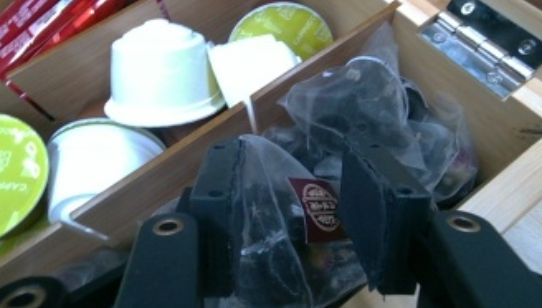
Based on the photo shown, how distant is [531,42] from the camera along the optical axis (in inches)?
4.64

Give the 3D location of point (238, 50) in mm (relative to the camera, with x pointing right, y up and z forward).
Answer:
(-13, 42, 145)

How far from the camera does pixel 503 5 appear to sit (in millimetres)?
120

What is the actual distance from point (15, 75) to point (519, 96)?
18.3 cm

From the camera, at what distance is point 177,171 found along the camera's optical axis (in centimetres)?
12.3

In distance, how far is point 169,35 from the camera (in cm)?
13.7

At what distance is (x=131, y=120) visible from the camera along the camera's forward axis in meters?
0.137

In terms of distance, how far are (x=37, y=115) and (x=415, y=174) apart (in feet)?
0.515

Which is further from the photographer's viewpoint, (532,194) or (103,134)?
(103,134)

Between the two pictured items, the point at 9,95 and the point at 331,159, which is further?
the point at 9,95

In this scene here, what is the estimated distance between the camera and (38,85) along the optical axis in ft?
0.477

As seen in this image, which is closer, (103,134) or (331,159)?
(331,159)

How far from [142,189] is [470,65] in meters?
0.121

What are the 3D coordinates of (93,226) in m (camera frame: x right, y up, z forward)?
(-0.058, -0.023, 0.117)

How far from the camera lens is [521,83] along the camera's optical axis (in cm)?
11.9

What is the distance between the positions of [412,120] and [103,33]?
0.428 feet

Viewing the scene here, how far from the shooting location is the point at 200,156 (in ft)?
0.413
